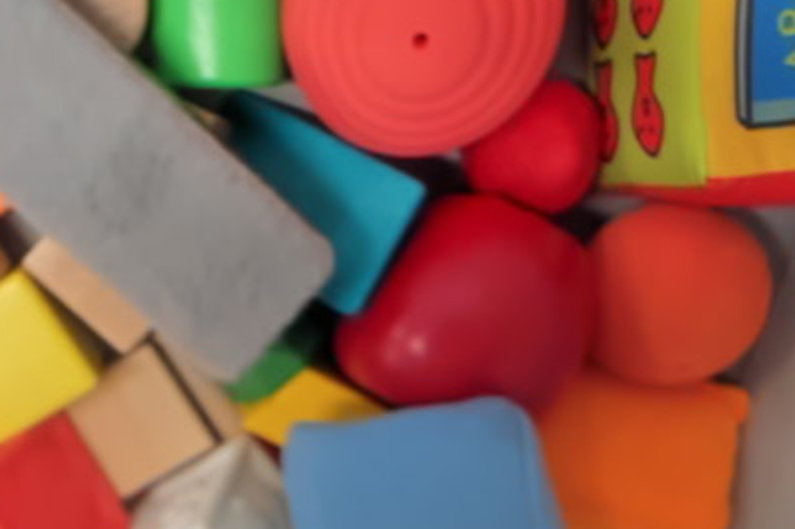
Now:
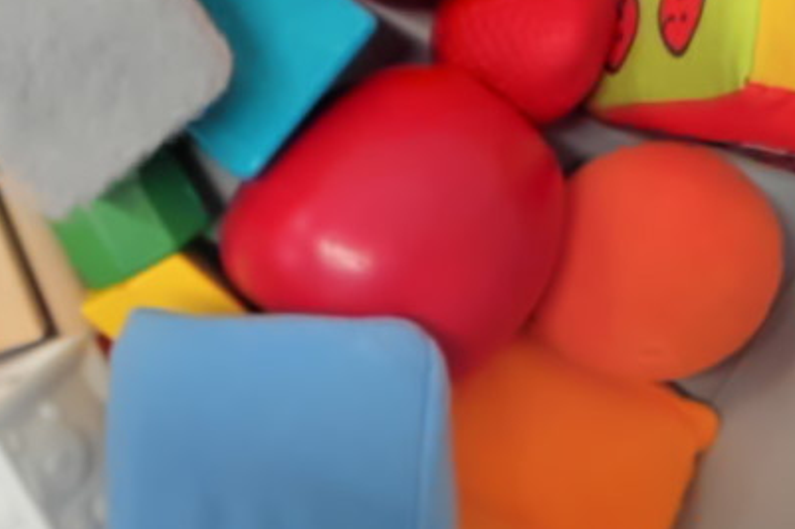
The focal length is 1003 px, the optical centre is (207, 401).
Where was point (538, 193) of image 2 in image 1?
[570, 276]
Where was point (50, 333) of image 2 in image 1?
[217, 441]
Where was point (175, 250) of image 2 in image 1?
[303, 365]
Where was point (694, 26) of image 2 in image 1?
[661, 137]
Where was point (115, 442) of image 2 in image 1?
[303, 524]
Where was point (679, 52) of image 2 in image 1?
[653, 153]
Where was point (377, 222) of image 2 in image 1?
[457, 328]
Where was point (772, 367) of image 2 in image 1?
[783, 349]
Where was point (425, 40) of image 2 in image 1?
[456, 161]
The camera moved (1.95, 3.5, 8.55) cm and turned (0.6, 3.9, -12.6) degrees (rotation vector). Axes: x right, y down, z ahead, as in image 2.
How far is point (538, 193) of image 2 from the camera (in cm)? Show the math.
In image 1: (570, 276)
Lens distortion: small
Without the rotation = (570, 276) rotated by (-0.6, -3.9, 12.6) degrees = (512, 362)
Shift in y = 362 - 193 = 169 px
Pixels from centre = 362 - 401 = -39 px
Depth = (focal length * move down - pixels from centre * move ahead) / shift = (1003 * 3.5 - (-39) * 8.55) / 169 = (3510.5 - (-333.45)) / 169 = 3843.95 / 169 = 22.7 cm
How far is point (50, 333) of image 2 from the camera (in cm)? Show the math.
In image 1: (217, 441)
Lens distortion: small
Without the rotation = (217, 441) rotated by (-0.6, -3.9, 12.6) degrees = (139, 445)
Shift in y = 445 - 333 = 112 px
Pixels from centre = 445 - 401 = 44 px
Depth = (focal length * move down - pixels from centre * move ahead) / shift = (1003 * 3.5 - 44 * 8.55) / 112 = (3510.5 - 376.2) / 112 = 3134.3 / 112 = 28.0 cm
